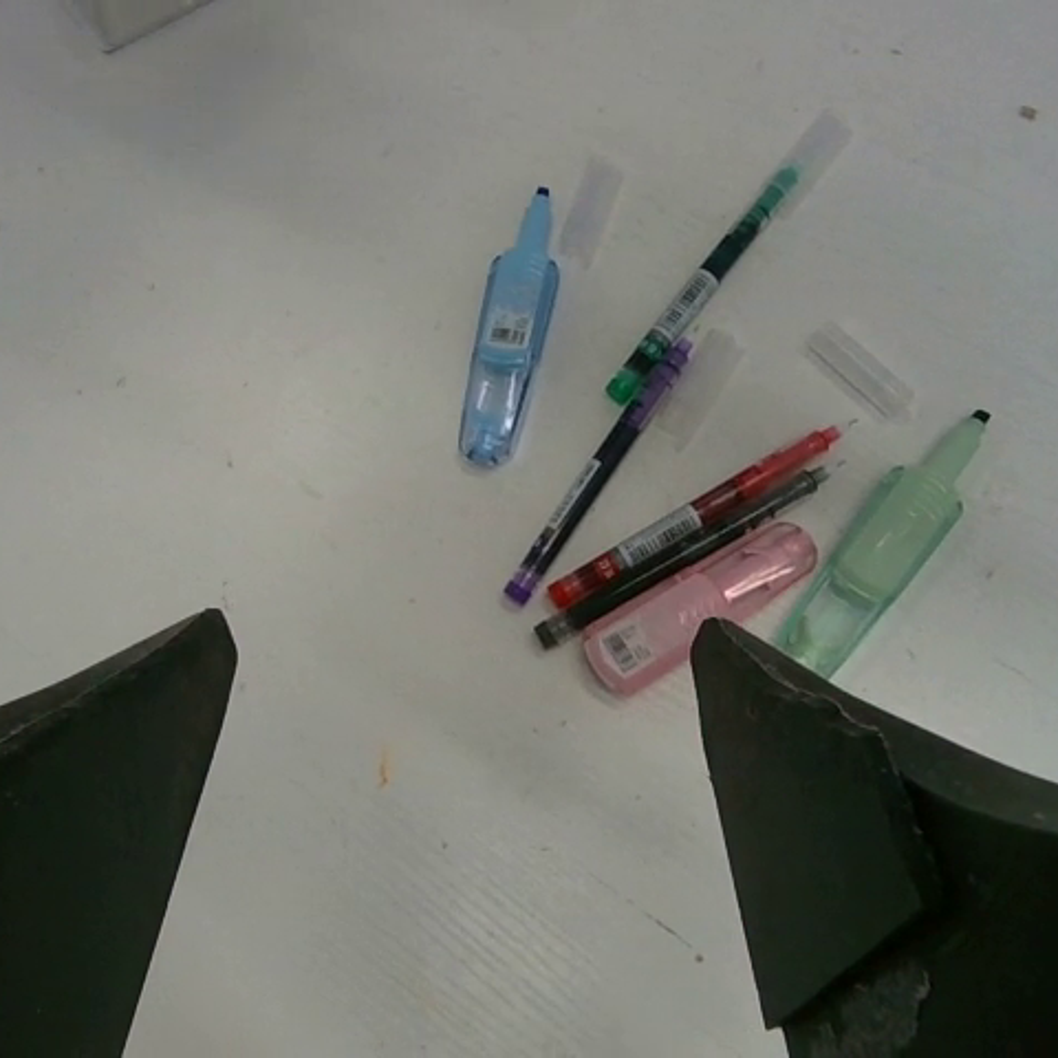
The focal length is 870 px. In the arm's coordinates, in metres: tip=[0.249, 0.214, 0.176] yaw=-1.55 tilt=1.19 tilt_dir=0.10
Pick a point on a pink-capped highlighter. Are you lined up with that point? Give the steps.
Pink-capped highlighter: at (635, 644)
Spot straight below the gripper: (562, 722)
Error right in the image ≈ 0.026 m
Error up in the image ≈ 0.023 m
Image right, in the arm's axes = (cos(yaw), sin(yaw)) = (cos(-1.55), sin(-1.55)) = (0.021, -1.000)
Image up, in the arm's axes = (-sin(yaw), cos(yaw)) = (1.000, 0.021)
Move = error right × image right + error up × image up = 0.026 × (0.021, -1.000) + 0.023 × (1.000, 0.021) = (0.024, -0.026) m
New position = tip + move = (0.249, 0.214) + (0.024, -0.026) = (0.273, 0.188) m
Distance to move = √(0.024² + (-0.026)²) = 0.035 m
Lined up (within 0.02 m)? 0.035 ≥ 0.02, so no
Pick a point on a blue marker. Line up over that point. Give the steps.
Blue marker: at (523, 281)
Spot straight below the gripper: (562, 722)
Error right in the image ≈ -0.011 m
Error up in the image ≈ 0.163 m
Image right, in the arm's axes = (cos(yaw), sin(yaw)) = (cos(-1.55), sin(-1.55)) = (0.021, -1.000)
Image up, in the arm's axes = (-sin(yaw), cos(yaw)) = (1.000, 0.021)
Move = error right × image right + error up × image up = -0.011 × (0.021, -1.000) + 0.163 × (1.000, 0.021) = (0.163, 0.014) m
New position = tip + move = (0.249, 0.214) + (0.163, 0.014) = (0.412, 0.228) m
Distance to move = √(0.163² + 0.014²) = 0.164 m
Lined up before the move (within 0.02 m)? 0.164 ≥ 0.02, so no
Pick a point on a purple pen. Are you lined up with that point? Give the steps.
Purple pen: at (664, 375)
Spot straight below the gripper: (562, 722)
Error right in the image ≈ 0.041 m
Error up in the image ≈ 0.123 m
Image right, in the arm's axes = (cos(yaw), sin(yaw)) = (cos(-1.55), sin(-1.55)) = (0.021, -1.000)
Image up, in the arm's axes = (-sin(yaw), cos(yaw)) = (1.000, 0.021)
Move = error right × image right + error up × image up = 0.041 × (0.021, -1.000) + 0.123 × (1.000, 0.021) = (0.124, -0.038) m
New position = tip + move = (0.249, 0.214) + (0.124, -0.038) = (0.373, 0.176) m
Distance to move = √(0.124² + (-0.038)²) = 0.130 m
Lined up (within 0.02 m)? 0.130 ≥ 0.02, so no
